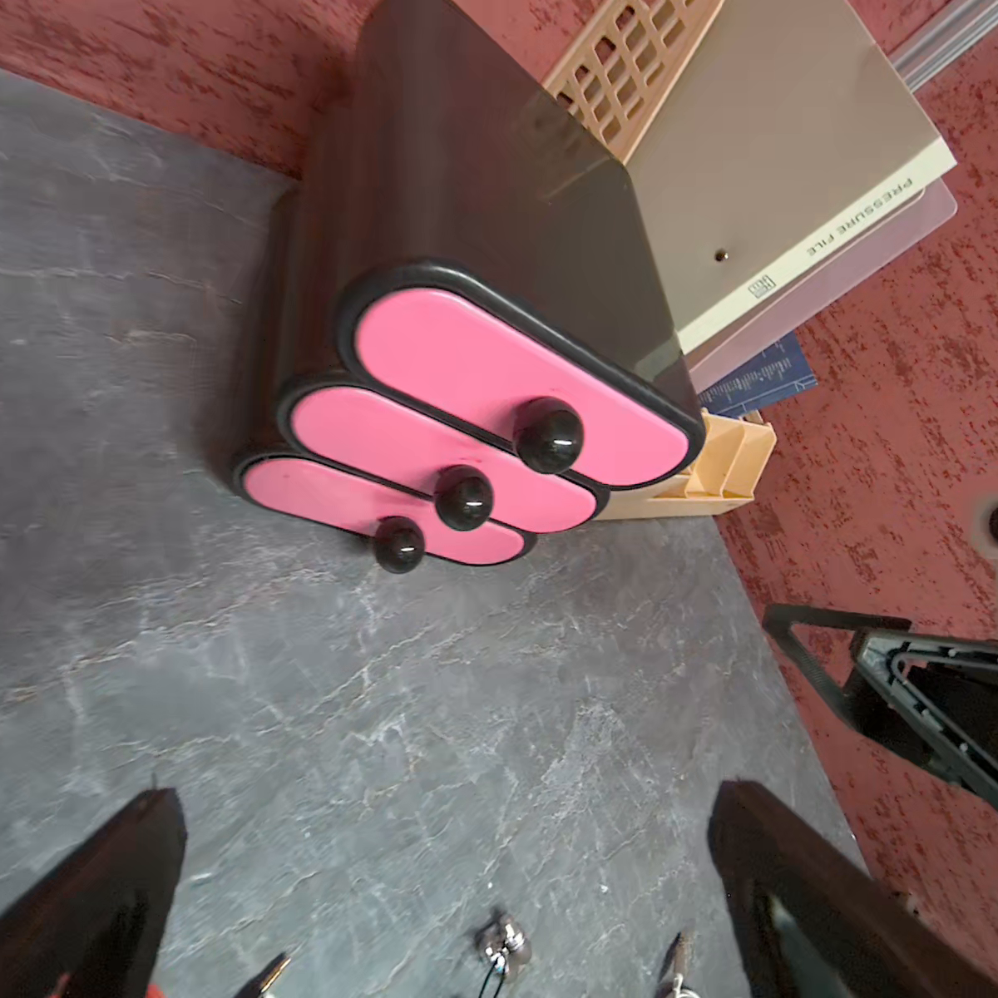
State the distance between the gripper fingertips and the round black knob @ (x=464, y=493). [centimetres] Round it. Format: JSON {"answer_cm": 18}
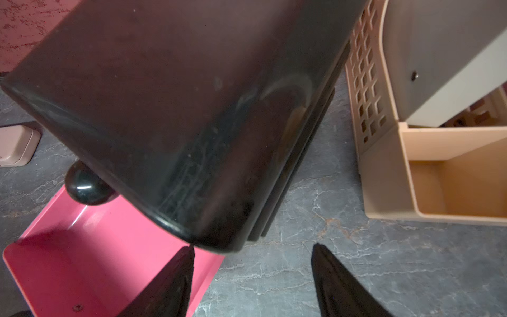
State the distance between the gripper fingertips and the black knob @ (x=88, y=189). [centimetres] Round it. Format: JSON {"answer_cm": 10}
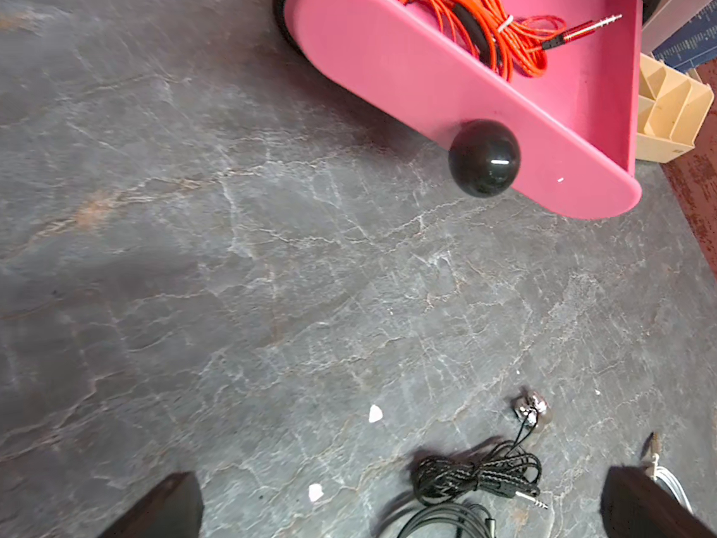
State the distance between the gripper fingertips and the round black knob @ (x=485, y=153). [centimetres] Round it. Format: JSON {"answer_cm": 12}
